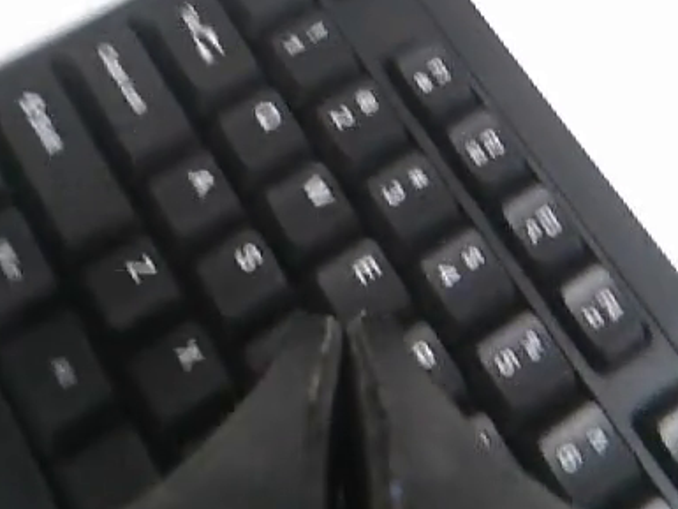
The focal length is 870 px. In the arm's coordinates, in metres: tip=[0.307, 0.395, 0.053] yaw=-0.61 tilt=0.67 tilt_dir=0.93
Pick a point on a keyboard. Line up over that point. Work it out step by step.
Keyboard: pixel (287, 131)
Where the gripper would land: (322, 434)
Gap right in the image ≈ -0.010 m
Gap up in the image ≈ 0.060 m
Image right, in the arm's axes = (cos(yaw), sin(yaw)) = (cos(-0.61), sin(-0.61)) = (0.820, -0.573)
Image up, in the arm's axes = (-sin(yaw), cos(yaw)) = (0.573, 0.820)
Move = gap right × image right + gap up × image up = -0.010 × (0.820, -0.573) + 0.060 × (0.573, 0.820) = (0.026, 0.055) m
Target = tip + move = (0.307, 0.395) + (0.026, 0.055) = (0.333, 0.450) m
Length of the move = √(0.026² + 0.055²) = 0.061 m
Lined up before moving (within 0.02 m)? 0.061 ≥ 0.02, so no
